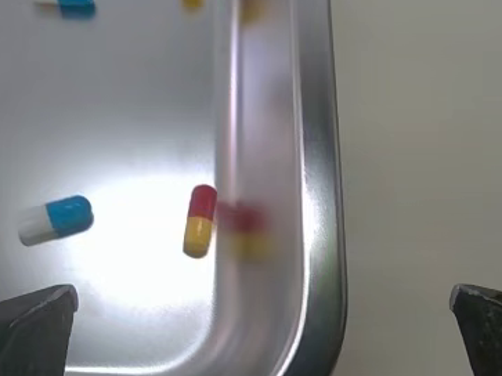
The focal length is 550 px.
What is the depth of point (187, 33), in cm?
17.8
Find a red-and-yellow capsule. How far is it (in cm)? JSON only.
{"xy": [203, 201], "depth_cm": 15.6}
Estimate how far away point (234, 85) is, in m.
0.173
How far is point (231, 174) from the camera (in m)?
0.164
